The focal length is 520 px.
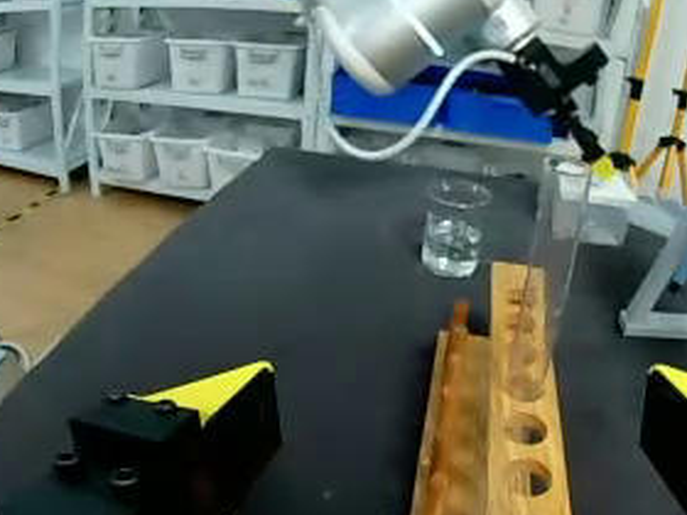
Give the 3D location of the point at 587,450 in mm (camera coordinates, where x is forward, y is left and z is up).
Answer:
(311, -159, -138)

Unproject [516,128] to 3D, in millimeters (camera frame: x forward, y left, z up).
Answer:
(1759, -620, 466)

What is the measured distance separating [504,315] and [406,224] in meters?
0.320

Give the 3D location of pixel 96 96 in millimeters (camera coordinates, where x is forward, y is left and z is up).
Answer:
(2170, 1200, 693)

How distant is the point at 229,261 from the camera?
527mm

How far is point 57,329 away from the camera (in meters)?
1.542

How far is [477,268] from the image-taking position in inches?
20.95

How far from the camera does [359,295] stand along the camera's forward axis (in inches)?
18.97

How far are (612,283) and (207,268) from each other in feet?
1.387

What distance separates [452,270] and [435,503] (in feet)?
0.955

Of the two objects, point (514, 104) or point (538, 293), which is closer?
point (538, 293)

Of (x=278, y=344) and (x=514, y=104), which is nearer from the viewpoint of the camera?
(x=278, y=344)

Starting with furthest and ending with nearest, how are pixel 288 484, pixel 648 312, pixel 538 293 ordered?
pixel 648 312 > pixel 288 484 > pixel 538 293

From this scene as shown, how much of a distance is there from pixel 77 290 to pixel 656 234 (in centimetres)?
181.6

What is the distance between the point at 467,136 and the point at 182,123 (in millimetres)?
1393

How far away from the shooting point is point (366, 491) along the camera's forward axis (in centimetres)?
29.3

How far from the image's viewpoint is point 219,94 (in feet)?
6.814

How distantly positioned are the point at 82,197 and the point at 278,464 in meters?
2.508

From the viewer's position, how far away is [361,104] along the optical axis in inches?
74.28

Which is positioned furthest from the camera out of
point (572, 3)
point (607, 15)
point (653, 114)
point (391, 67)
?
point (653, 114)

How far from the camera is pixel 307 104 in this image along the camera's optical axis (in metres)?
1.970

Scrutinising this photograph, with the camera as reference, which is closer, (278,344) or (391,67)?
(278,344)

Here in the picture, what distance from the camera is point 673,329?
0.408m
